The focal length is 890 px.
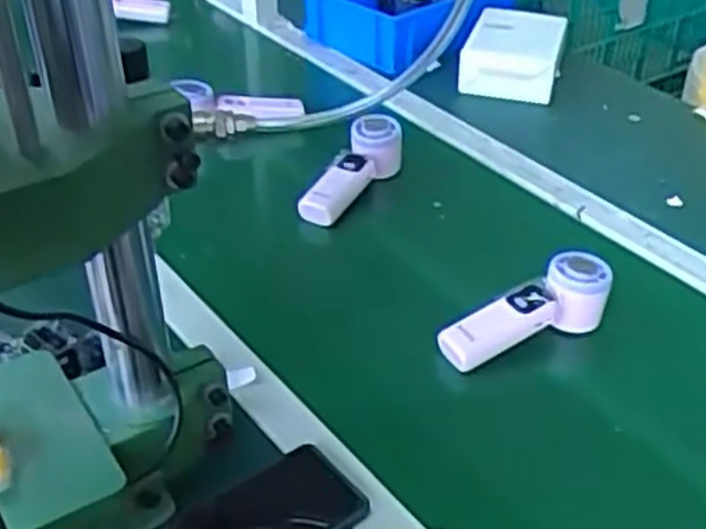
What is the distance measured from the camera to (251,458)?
0.669 m

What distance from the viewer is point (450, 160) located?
1.068 meters

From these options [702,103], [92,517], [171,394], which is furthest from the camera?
[702,103]

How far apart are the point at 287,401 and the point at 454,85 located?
0.639 metres

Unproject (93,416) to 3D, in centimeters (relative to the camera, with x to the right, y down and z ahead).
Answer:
(-18.0, 10.6, 62.5)

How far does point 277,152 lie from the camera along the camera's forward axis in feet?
3.656

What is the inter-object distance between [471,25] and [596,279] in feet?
1.670

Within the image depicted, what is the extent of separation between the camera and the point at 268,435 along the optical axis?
690 mm

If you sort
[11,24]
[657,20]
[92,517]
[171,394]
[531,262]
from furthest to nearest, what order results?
[657,20]
[531,262]
[171,394]
[92,517]
[11,24]

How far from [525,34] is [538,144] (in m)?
0.150

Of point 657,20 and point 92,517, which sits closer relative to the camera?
point 92,517

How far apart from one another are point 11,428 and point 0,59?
10.13 inches

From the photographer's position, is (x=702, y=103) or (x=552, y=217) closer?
(x=552, y=217)

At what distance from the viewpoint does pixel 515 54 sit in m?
1.159

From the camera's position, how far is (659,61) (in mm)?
1689

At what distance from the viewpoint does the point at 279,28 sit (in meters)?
1.439

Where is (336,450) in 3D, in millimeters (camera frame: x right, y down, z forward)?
(-12, 140, 667)

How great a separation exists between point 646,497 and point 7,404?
493mm

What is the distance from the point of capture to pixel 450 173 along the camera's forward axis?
3.451ft

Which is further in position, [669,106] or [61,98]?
[669,106]

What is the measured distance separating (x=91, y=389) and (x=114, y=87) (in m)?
0.223

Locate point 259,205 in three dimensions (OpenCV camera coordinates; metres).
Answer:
(-0.134, -0.085, 1.288)

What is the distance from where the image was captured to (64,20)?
20.01 inches
